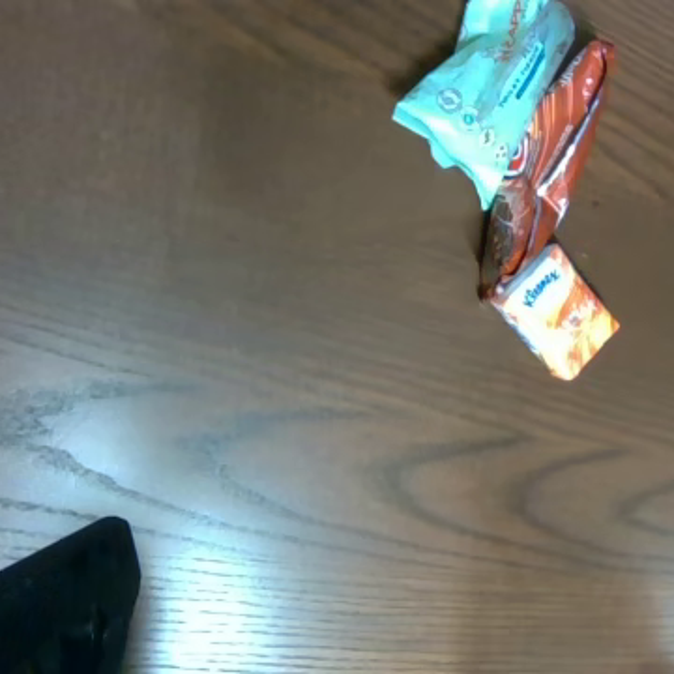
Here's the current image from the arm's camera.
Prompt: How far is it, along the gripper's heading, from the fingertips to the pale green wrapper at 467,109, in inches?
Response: Roughly 11 inches

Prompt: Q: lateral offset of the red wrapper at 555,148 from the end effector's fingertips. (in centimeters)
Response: Right by 8 centimeters

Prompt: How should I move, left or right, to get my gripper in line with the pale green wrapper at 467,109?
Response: Right

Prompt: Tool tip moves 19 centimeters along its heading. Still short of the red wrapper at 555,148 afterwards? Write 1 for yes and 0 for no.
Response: 1

